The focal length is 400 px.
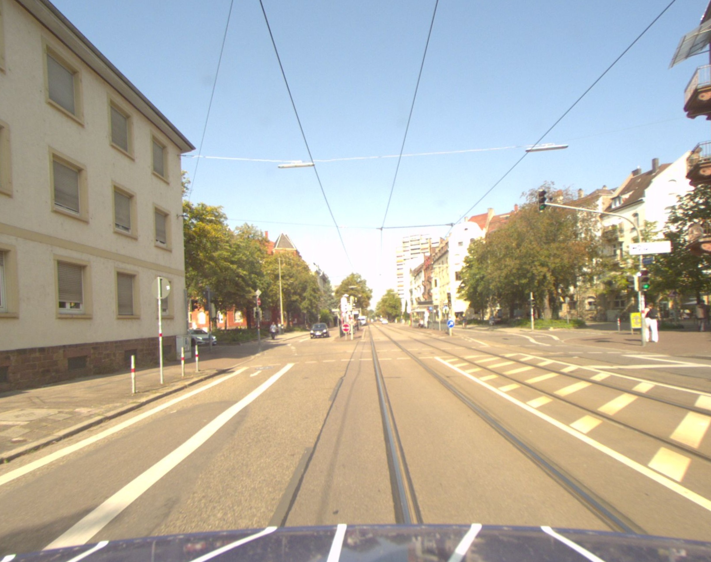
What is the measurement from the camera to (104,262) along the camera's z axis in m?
13.1

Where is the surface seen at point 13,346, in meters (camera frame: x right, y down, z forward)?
(-8.41, 1.62, 9.36)

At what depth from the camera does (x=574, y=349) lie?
17.1 m

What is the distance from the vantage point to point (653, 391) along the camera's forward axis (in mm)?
7785

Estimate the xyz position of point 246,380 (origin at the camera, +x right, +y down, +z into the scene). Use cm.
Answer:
(-341, 312, 1202)

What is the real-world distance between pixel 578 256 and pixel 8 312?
41977 millimetres

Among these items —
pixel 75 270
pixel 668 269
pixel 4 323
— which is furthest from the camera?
pixel 668 269

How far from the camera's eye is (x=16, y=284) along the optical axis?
968 cm

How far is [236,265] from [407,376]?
3044 cm

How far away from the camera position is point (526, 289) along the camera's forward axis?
37.7m

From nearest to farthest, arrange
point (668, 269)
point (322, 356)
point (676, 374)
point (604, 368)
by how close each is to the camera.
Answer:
point (676, 374) < point (604, 368) < point (322, 356) < point (668, 269)

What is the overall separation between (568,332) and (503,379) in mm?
22888

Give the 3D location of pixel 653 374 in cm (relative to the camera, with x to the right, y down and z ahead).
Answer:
(742, 236, 997)

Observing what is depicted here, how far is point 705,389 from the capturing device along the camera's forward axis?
792 cm

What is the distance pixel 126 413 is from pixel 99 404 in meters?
1.24

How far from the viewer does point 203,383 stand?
38.8ft

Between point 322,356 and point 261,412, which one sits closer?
point 261,412

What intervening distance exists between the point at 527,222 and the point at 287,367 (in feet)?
107

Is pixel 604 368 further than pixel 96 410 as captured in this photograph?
Yes

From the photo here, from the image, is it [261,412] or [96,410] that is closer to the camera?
[261,412]

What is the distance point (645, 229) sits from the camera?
54.2 metres

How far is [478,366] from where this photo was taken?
12.7 m

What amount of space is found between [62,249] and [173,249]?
674cm
